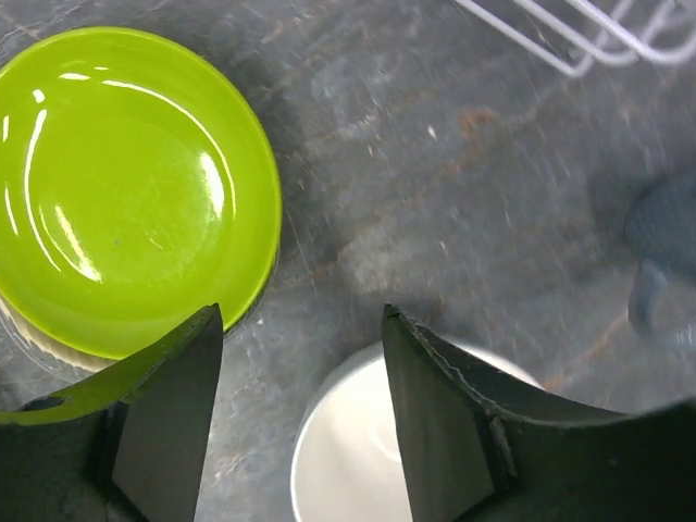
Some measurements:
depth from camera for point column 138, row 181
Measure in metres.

0.217

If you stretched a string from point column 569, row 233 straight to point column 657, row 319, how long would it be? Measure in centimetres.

6.7

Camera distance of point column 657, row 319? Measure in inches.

10.4

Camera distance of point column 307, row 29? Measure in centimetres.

23.7

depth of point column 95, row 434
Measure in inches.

2.3

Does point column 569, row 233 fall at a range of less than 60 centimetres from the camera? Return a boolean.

true

